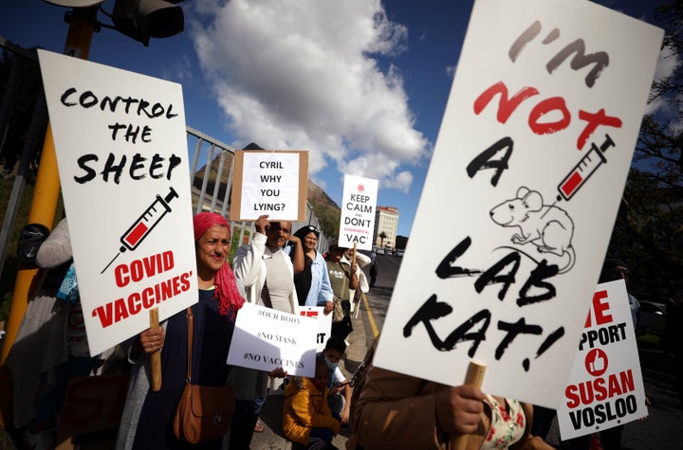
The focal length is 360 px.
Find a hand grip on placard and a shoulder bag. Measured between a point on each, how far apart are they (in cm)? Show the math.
Hand grip on placard: at (156, 355), depth: about 109.1 cm
Shoulder bag: at (202, 405), depth: about 118.6 cm
Difference across the image: about 22.8 cm
Depth difference = 118.6 - 109.1 = 9.5 cm
Distance = sqrt(difference across the image^2 + depth difference^2) = sqrt(22.8^2 + 9.5^2) = 24.7 cm
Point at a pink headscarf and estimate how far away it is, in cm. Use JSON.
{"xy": [225, 270], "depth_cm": 140.8}
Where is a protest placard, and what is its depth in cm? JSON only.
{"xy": [123, 192], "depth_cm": 100.5}
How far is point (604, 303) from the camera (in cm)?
153.8
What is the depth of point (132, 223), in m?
1.021
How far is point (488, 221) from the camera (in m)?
0.766
